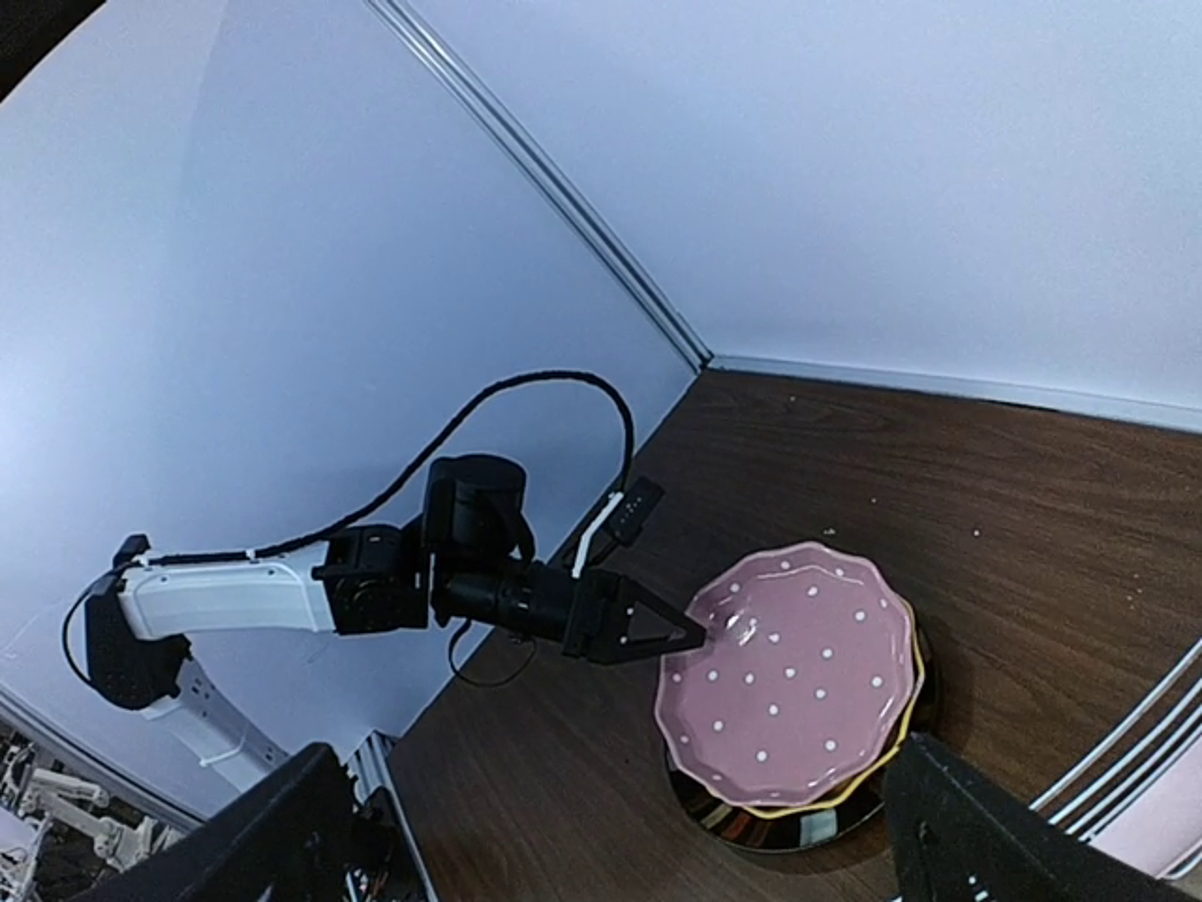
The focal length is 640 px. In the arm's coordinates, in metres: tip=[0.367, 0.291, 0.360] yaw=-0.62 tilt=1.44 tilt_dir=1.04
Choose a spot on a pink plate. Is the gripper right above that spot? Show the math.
Pink plate: pixel (782, 709)
Where the gripper would land: below the picture
Offset right in the picture ≈ -0.076 m
Offset up in the picture ≈ 0.195 m
Picture right, in the arm's axes = (cos(yaw), sin(yaw)) = (cos(-0.62), sin(-0.62)) = (0.814, -0.581)
Picture up, in the arm's axes = (-sin(yaw), cos(yaw)) = (0.581, 0.814)
Move = offset right × picture right + offset up × picture up = -0.076 × (0.814, -0.581) + 0.195 × (0.581, 0.814) = (0.051, 0.203) m
New position = tip + move = (0.367, 0.291) + (0.051, 0.203) = (0.418, 0.494) m
Length of the move = √(0.051² + 0.203²) = 0.209 m
Lined up (within 0.02 m)? 0.209 ≥ 0.02, so no
